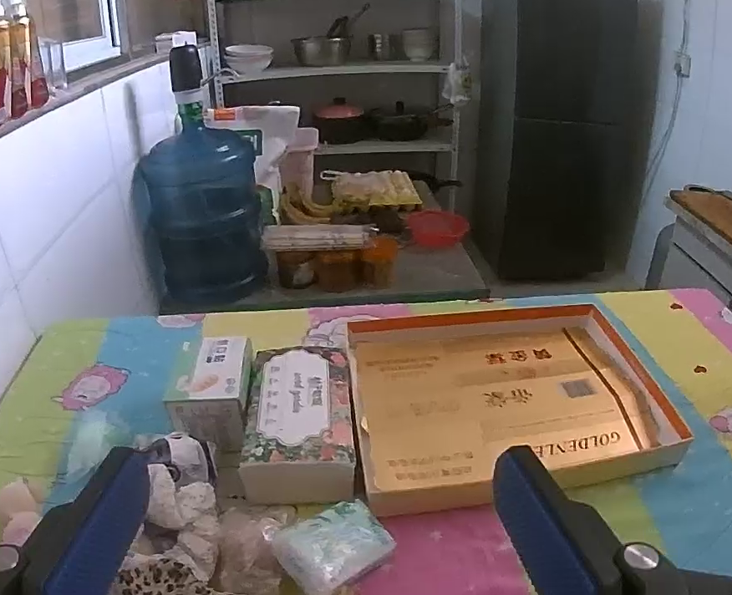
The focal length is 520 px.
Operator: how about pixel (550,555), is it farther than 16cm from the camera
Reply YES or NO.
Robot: NO
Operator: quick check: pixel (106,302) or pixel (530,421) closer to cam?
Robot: pixel (530,421)
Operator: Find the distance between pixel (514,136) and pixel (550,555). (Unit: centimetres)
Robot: 205.7cm
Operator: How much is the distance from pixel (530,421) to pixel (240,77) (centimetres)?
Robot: 185.6cm
